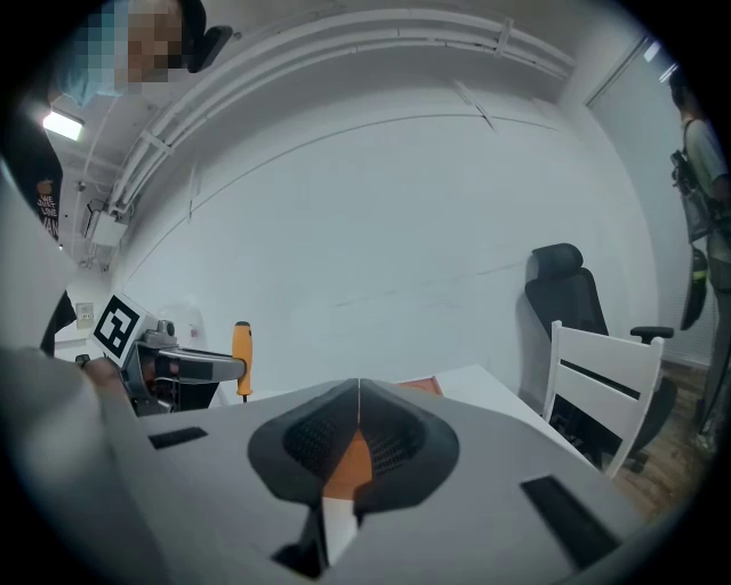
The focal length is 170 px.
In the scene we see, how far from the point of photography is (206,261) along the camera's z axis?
3.355 ft

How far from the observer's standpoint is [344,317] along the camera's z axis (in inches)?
33.55

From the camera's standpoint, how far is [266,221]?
936 mm

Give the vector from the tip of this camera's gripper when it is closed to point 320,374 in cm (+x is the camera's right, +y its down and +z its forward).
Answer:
(-22.5, 37.7, 76.2)

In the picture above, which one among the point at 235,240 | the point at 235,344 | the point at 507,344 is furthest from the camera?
the point at 235,240

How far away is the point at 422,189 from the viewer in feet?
2.632

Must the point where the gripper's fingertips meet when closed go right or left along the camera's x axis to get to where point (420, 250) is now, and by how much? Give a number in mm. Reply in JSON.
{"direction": "right", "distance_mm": 286}

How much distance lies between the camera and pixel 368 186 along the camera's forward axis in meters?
0.845

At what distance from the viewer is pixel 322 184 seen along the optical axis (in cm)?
88.5

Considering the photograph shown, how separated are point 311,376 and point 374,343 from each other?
40.2 cm

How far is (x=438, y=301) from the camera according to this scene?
0.785 m

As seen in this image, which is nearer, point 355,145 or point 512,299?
point 512,299

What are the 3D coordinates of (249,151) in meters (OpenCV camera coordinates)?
(-0.915, -1.151, 0.996)

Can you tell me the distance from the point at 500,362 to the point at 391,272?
752mm

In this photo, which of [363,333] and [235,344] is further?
[363,333]

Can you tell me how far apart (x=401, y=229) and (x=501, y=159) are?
2.757 feet

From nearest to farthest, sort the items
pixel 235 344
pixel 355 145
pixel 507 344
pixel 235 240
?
pixel 235 344
pixel 507 344
pixel 355 145
pixel 235 240

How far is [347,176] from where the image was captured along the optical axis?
0.864m

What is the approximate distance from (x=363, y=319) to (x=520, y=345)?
855mm

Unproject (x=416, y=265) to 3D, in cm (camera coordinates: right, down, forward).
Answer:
(25.4, -13.9, 80.3)

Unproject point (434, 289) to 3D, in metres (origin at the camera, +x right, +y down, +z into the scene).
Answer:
(0.339, -0.023, 0.788)

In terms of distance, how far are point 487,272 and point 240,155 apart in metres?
1.948

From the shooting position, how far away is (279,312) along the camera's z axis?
2.983ft

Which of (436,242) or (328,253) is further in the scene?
(328,253)

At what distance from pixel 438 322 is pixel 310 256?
73.2 centimetres

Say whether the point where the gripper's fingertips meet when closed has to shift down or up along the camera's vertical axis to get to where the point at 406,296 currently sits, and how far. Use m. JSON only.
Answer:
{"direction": "up", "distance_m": 0.043}

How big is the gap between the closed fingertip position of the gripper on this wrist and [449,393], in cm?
45.2
